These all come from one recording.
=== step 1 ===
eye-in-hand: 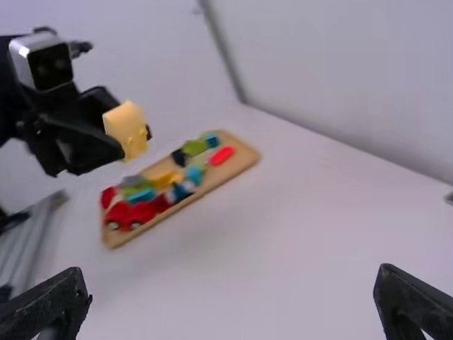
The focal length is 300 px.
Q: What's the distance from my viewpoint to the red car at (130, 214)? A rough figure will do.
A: 60 cm.
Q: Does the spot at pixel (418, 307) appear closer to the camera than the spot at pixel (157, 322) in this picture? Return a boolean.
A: True
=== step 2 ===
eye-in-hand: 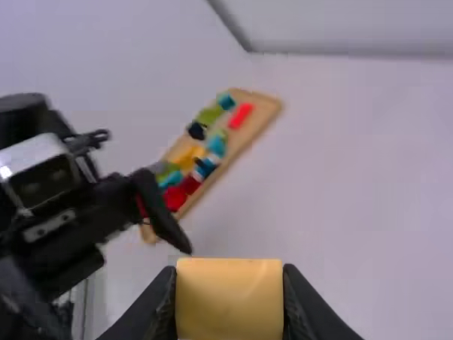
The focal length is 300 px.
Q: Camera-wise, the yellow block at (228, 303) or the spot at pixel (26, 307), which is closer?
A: The yellow block at (228, 303).
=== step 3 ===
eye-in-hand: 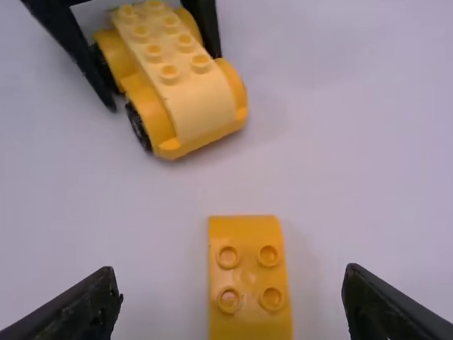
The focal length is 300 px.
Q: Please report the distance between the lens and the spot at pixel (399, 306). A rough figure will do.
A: 6 cm.
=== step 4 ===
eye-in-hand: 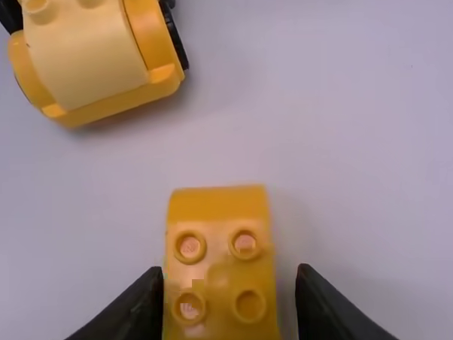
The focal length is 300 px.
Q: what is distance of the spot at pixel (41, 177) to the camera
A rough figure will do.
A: 12 cm.
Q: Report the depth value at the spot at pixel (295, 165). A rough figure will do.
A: 12 cm.
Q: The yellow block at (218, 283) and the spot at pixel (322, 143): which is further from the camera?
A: The spot at pixel (322, 143).
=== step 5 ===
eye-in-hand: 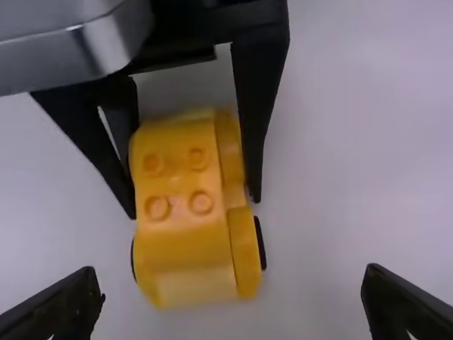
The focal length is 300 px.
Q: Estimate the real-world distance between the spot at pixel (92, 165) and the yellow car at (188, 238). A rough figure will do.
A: 10 cm.
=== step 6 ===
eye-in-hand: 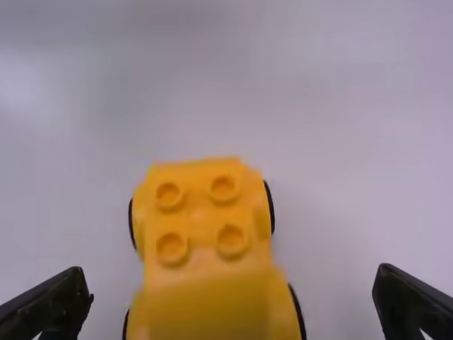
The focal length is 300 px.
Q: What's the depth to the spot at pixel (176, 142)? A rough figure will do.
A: 18 cm.
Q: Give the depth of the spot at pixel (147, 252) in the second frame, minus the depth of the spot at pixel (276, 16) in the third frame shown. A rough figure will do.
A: 33 cm.
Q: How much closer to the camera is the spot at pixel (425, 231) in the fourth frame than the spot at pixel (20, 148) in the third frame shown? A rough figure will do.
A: 6 cm.
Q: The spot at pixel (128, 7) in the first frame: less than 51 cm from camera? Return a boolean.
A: False
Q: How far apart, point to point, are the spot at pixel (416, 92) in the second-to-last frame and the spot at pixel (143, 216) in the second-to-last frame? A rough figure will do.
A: 17 cm.
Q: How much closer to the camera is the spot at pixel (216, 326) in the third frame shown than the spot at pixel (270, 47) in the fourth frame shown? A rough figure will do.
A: 3 cm.
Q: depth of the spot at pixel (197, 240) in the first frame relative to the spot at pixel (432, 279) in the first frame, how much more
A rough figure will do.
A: 20 cm.
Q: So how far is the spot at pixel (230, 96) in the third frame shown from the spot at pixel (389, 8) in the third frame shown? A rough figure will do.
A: 20 cm.
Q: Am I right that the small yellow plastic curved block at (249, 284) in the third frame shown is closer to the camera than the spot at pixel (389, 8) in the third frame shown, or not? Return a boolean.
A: True
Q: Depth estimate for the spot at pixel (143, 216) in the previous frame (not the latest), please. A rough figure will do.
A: 11 cm.
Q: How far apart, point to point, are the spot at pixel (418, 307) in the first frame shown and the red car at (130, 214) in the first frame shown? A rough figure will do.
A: 58 cm.
